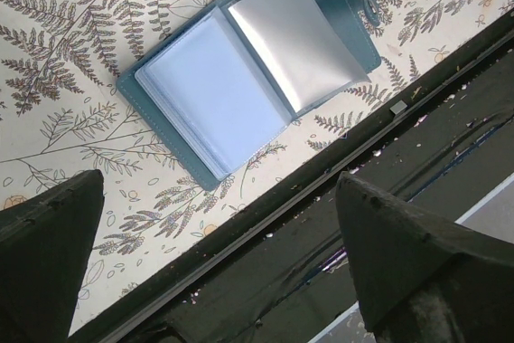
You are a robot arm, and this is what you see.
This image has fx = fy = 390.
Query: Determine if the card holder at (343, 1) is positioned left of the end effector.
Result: Nope
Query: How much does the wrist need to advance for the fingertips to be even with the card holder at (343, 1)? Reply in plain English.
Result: In the gripper's forward direction, the gap from the tips to the card holder at (343, 1) measures 147 mm.
